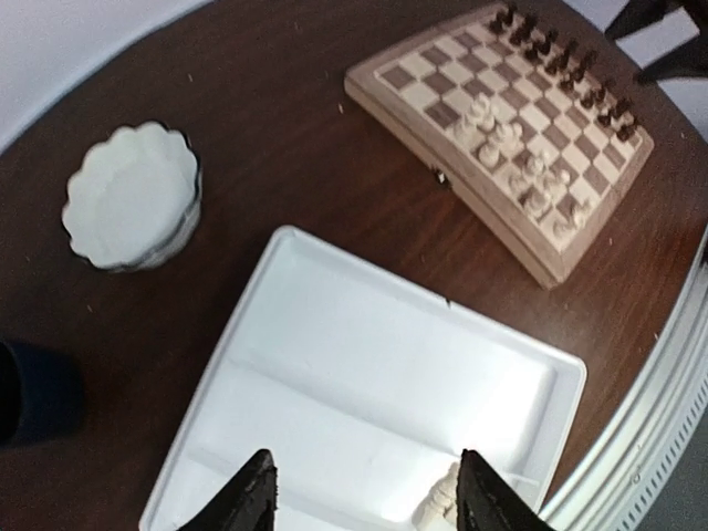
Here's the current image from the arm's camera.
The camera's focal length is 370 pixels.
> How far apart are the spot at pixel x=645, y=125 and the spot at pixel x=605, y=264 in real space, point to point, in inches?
Looks like 10.7 inches.
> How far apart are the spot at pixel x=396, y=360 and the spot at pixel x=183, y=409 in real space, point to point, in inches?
Looks like 7.0 inches.
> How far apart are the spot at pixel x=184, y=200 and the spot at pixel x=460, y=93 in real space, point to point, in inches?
Looks like 11.3 inches.
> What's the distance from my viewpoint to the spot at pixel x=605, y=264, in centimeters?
The spot at pixel x=605, y=264 sits about 33.5 centimeters away.
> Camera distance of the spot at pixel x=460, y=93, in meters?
Estimated at 0.340 meters.
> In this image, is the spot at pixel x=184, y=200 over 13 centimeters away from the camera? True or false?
true
